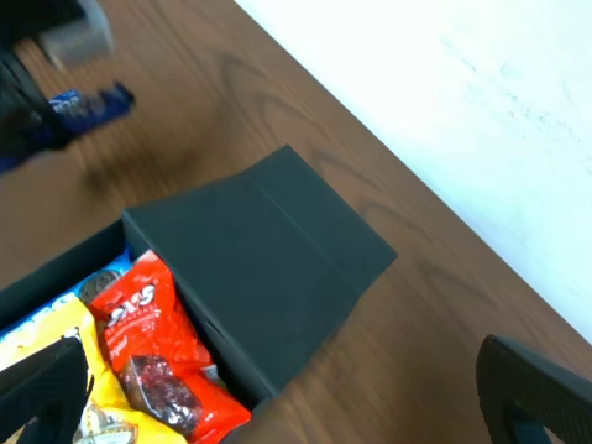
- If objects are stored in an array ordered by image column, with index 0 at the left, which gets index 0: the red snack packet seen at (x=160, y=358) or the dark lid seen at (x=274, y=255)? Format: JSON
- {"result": "the red snack packet"}
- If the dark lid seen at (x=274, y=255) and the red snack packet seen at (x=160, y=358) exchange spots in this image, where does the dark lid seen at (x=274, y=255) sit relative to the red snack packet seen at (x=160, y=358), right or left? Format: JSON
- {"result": "left"}
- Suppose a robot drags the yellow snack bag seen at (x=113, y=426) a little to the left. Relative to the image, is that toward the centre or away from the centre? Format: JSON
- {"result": "away from the centre"}
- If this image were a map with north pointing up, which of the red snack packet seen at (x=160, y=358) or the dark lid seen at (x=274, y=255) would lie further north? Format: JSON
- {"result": "the dark lid"}
